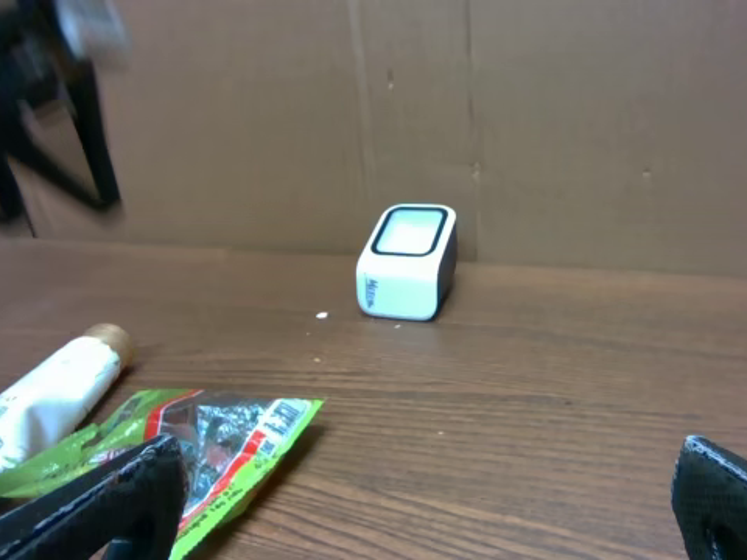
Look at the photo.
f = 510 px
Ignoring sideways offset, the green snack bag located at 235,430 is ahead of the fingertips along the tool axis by 203 mm.
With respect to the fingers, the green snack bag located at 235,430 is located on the left.
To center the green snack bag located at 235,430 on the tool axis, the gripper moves 135 mm left and 172 mm down.
